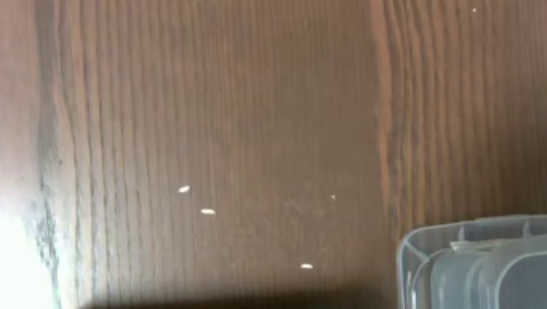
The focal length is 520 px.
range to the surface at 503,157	0.329 meters.
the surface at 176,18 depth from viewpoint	0.321 meters.
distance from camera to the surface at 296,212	0.314 meters.
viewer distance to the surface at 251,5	0.326 meters.
